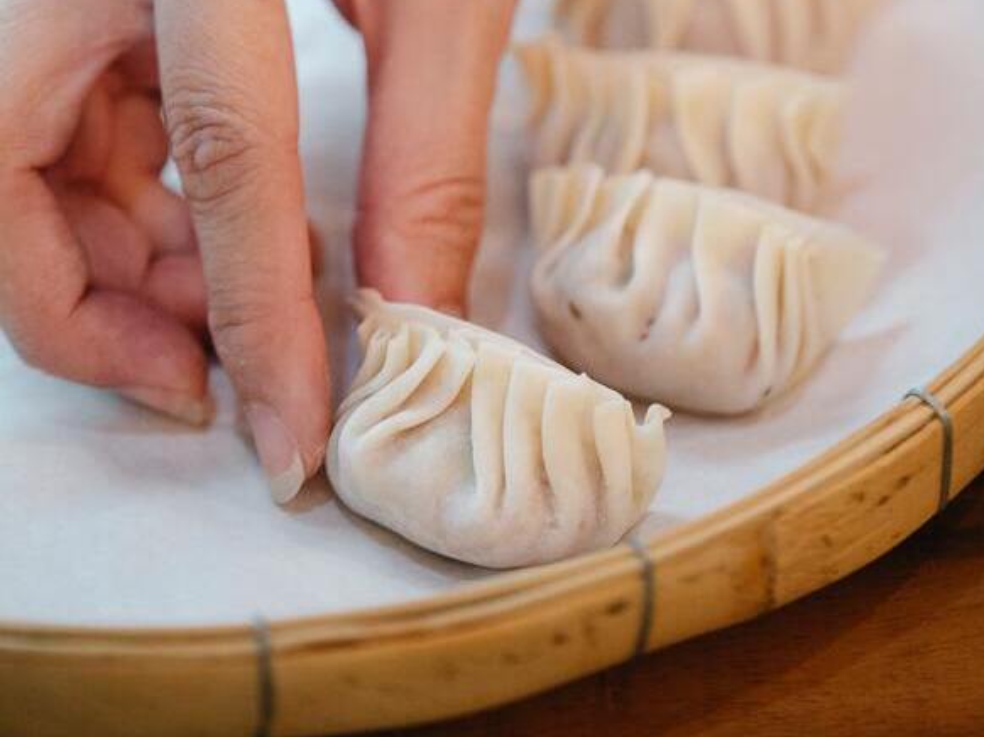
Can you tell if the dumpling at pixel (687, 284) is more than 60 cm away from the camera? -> No.
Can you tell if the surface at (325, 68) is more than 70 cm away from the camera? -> No.
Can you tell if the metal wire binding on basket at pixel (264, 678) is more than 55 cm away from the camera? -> No.
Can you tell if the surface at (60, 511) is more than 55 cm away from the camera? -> No.
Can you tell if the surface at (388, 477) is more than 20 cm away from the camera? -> Yes.
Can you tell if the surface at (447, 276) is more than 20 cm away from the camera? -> Yes.
